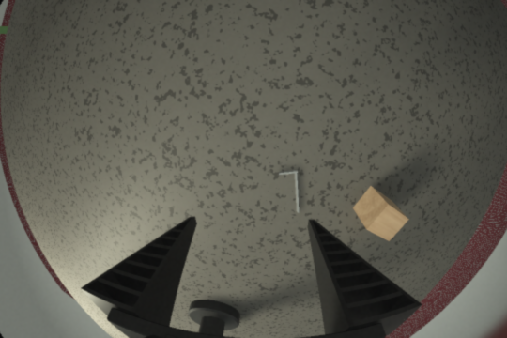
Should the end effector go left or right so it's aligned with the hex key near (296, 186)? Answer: Right.
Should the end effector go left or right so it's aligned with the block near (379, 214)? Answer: Right.
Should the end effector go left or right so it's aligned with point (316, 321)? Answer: Right.
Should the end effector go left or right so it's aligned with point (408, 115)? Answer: Right.
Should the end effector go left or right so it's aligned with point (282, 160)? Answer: Right.
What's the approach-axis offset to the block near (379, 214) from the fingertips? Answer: 4 cm.
